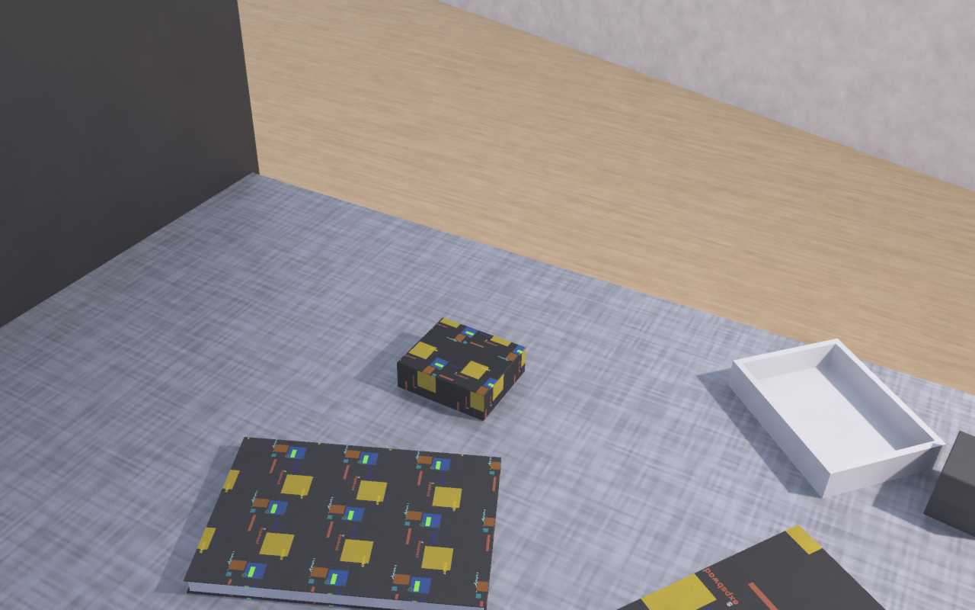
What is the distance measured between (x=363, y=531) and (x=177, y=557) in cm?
13.0

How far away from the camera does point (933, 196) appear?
115.23 inches

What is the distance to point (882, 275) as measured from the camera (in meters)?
2.552

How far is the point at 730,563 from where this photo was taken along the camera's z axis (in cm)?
61.7

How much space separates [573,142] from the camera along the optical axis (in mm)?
3170

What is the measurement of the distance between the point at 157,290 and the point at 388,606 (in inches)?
17.28

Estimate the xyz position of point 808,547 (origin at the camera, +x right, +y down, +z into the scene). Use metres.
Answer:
(0.216, 0.163, 0.629)

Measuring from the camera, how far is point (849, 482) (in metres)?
0.709

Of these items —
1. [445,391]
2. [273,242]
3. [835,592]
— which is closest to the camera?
[835,592]

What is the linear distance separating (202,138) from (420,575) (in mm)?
591

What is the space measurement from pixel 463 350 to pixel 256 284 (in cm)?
24.6

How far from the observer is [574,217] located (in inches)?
108.69

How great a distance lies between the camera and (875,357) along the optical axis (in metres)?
2.260

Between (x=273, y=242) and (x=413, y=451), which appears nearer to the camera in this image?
(x=413, y=451)

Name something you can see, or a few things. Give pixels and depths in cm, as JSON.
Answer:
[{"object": "book", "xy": [351, 528], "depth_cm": 65.7}, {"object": "tray", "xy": [834, 417], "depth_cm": 77.9}]

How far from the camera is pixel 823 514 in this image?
0.696 m

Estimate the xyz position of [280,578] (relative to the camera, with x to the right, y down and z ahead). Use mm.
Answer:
(-137, 181, 620)

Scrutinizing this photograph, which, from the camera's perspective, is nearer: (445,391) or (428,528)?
(428,528)
